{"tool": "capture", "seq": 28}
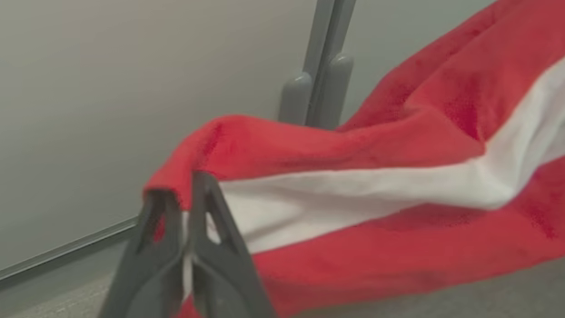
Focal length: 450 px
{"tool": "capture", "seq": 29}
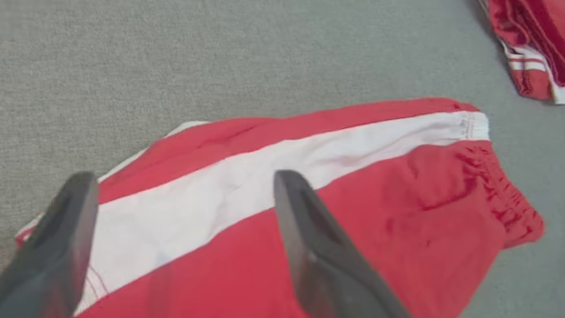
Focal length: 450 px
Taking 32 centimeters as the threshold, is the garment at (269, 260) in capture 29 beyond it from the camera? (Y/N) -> N
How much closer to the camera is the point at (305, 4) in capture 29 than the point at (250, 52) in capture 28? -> 12.8 centimeters
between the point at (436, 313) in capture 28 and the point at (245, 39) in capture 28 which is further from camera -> the point at (245, 39) in capture 28
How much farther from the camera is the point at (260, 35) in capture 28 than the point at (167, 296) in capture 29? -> 29.2 centimeters
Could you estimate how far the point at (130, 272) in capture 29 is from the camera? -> roughly 16.8 centimeters
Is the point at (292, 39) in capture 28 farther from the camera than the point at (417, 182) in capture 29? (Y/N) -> Y
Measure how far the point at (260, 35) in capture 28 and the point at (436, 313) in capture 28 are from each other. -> roughly 32.9 centimeters
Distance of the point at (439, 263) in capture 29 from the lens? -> roughly 27.0 centimeters
